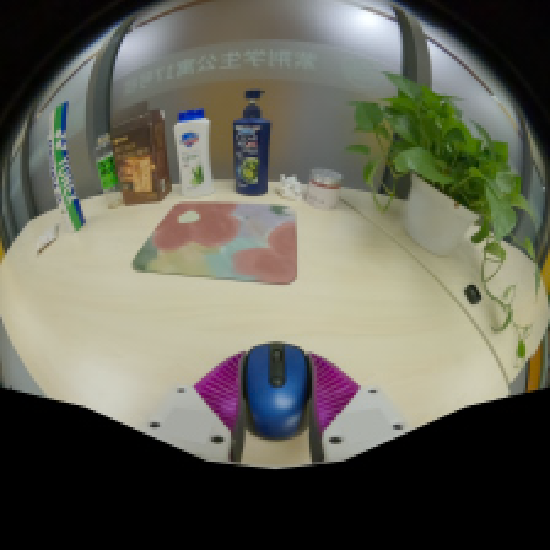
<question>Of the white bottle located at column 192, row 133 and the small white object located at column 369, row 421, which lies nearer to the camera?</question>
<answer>Pretty sure it's the small white object.</answer>
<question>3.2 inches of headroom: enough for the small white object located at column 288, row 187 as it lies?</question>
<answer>yes</answer>
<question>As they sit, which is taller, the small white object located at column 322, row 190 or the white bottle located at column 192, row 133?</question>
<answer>The white bottle is taller.</answer>
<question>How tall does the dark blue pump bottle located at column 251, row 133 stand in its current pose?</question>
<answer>It's 7.4 inches tall.</answer>
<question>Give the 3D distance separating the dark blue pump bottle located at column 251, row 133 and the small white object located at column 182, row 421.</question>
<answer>Somewhere around 16.9 inches.</answer>
